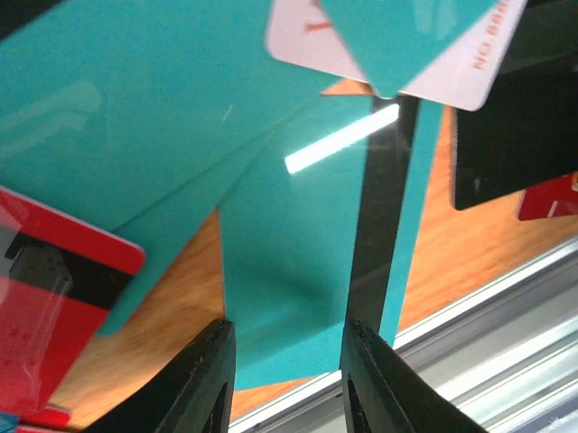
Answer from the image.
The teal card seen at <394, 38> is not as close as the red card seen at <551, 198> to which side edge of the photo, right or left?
right
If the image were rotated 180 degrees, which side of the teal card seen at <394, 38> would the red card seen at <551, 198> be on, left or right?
left
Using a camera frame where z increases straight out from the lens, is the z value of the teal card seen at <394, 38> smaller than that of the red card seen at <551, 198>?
yes
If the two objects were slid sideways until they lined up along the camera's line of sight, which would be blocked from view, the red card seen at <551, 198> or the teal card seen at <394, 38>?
the red card
